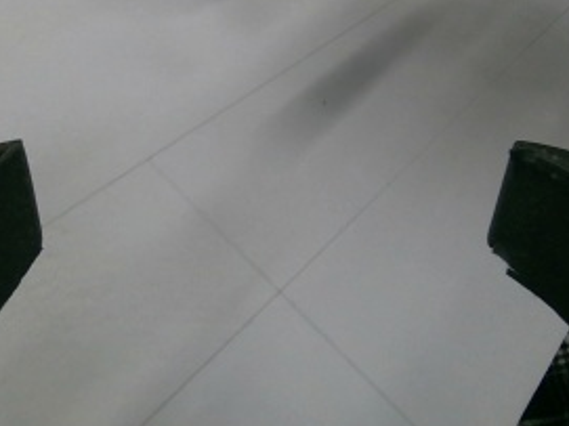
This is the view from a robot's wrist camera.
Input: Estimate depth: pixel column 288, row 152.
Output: around 248 mm
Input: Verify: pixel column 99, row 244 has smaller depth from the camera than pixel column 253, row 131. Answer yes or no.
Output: yes
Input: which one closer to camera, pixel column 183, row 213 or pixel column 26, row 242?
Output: pixel column 26, row 242
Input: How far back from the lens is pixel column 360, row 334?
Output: around 208 mm
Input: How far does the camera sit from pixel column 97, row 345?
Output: around 177 mm
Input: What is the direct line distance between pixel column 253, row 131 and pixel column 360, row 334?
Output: around 118 mm
